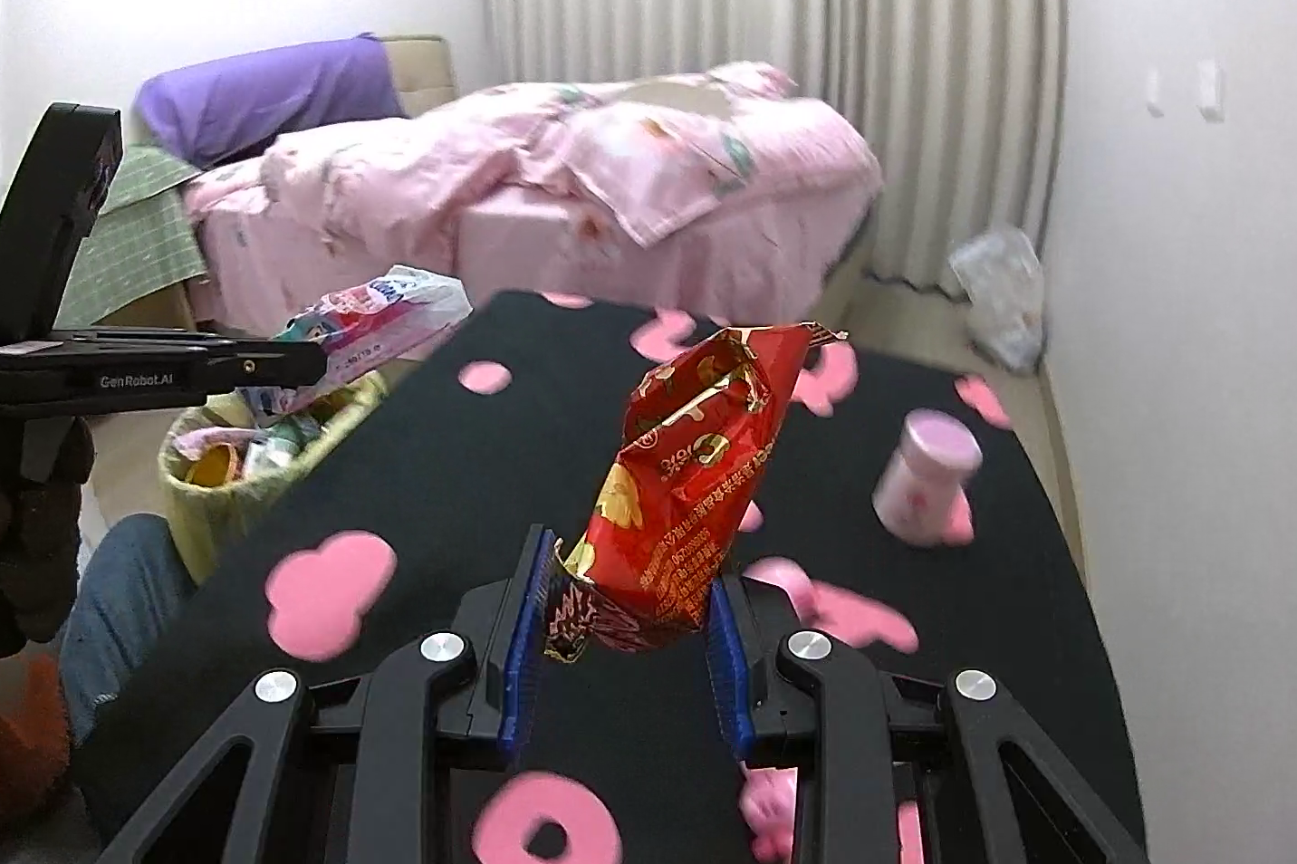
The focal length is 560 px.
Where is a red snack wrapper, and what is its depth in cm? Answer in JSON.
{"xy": [703, 417], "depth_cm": 10.1}
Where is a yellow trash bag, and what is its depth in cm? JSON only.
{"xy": [205, 519], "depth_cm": 34.1}
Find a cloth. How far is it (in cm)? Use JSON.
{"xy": [451, 470], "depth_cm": 35.2}
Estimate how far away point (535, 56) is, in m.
2.44
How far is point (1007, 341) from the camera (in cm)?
146.9
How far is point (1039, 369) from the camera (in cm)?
146.3
